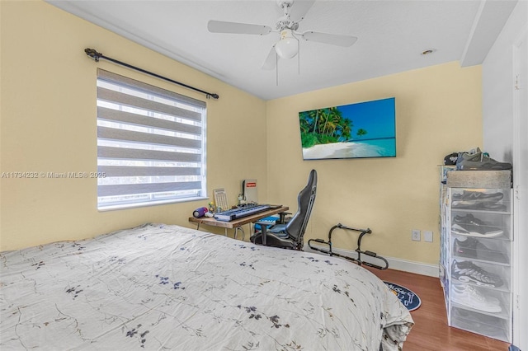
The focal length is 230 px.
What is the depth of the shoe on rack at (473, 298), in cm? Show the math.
Endpoints: (452, 290), (501, 307)
Physical size ≈ 39.8 cm
Size in the image = √((501 - 452)² + (307 - 290)²) = 52 px
Distance from the camera = focal length · physical size / size in the image = 230 · 39.8 / 52 = 176.0 cm
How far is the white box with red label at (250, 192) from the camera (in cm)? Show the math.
Endpoints: (249, 179), (250, 203)
Physical size ≈ 36.6 cm
Size in the image = √((250 - 249)² + (203 - 179)²) = 24 px
Distance from the camera = focal length · physical size / size in the image = 230 · 36.6 / 24 = 350.8 cm
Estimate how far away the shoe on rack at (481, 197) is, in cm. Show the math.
Endpoints: (452, 196), (502, 199)
Physical size ≈ 38.5 cm
Size in the image = √((502 - 452)² + (199 - 196)²) = 50 px
Distance from the camera = focal length · physical size / size in the image = 230 · 38.5 / 50 = 177.1 cm
